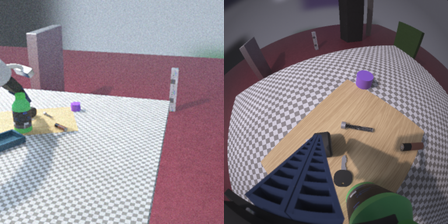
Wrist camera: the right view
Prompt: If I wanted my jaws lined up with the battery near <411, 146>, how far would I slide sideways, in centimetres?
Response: right by 14.9 centimetres

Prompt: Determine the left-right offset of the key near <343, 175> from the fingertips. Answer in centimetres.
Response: right by 3.2 centimetres

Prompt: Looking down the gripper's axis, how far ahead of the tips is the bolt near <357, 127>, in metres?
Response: 0.050 metres

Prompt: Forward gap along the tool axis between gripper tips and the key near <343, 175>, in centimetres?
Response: 0.5 centimetres

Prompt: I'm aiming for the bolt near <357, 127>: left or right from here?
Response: right

